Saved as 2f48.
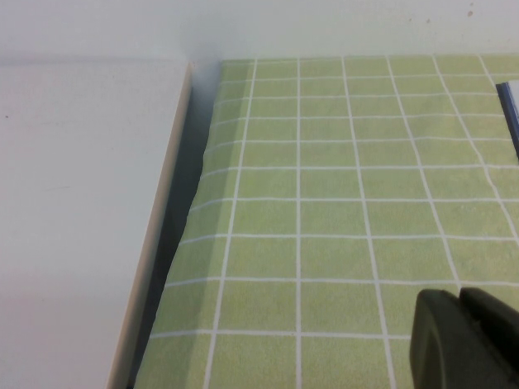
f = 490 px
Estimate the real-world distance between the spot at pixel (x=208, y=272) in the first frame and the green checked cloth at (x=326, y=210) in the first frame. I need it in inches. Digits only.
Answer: 4.1
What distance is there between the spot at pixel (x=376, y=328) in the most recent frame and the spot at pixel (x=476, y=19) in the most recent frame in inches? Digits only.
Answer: 16.7
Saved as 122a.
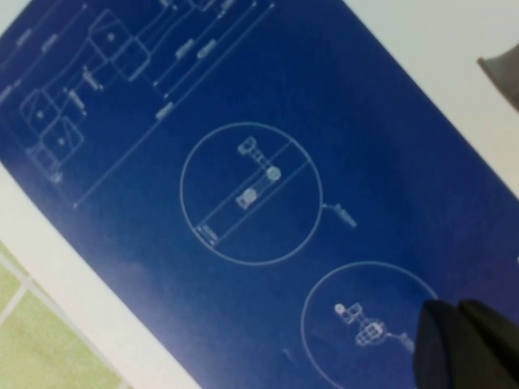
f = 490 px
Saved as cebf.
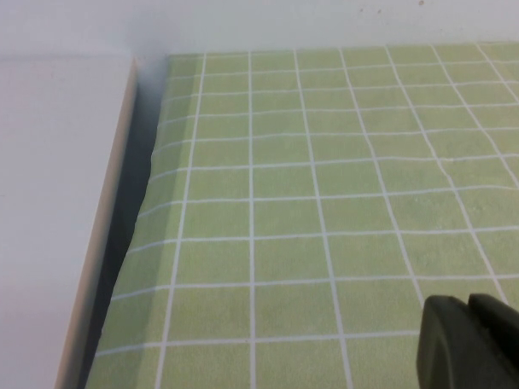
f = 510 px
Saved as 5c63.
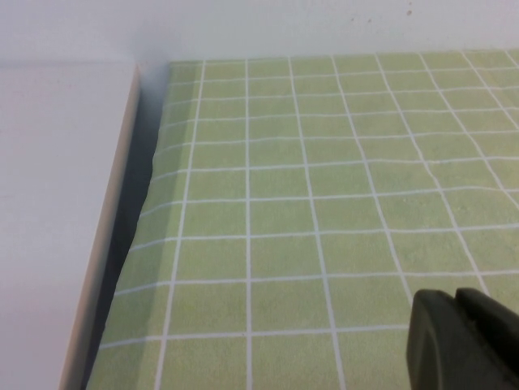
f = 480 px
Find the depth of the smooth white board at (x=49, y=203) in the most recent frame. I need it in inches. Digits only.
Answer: 15.5
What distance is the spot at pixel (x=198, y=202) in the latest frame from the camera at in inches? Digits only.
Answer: 15.0
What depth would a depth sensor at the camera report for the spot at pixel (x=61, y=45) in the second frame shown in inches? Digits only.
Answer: 5.6
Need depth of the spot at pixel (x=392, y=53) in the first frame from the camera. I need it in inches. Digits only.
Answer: 23.1
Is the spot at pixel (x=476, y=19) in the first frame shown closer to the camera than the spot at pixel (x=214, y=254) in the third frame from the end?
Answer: Nope
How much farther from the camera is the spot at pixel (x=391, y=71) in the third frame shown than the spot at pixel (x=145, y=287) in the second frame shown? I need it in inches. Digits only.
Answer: 15.4
